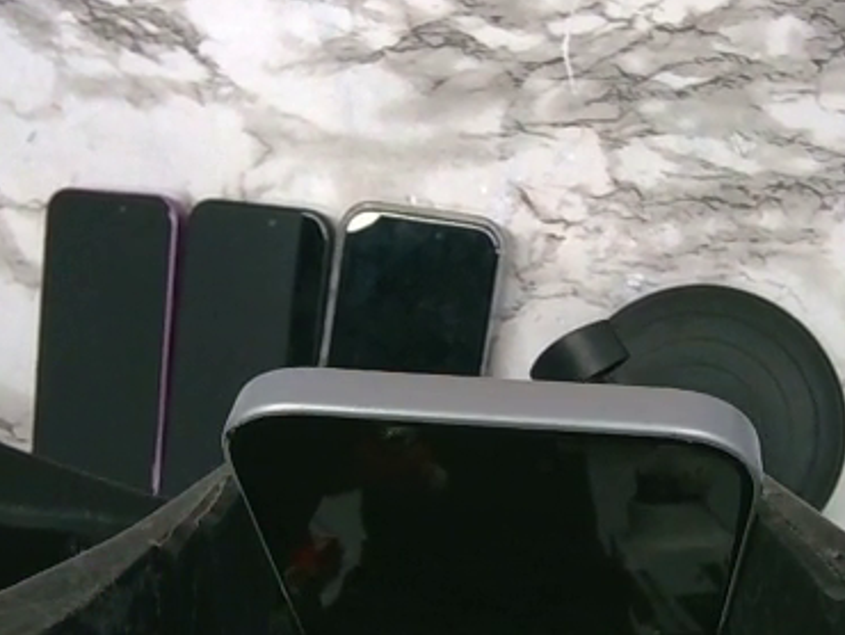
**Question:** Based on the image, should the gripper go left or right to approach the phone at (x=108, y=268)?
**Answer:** Left.

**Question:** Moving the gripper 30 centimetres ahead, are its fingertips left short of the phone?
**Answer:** No.

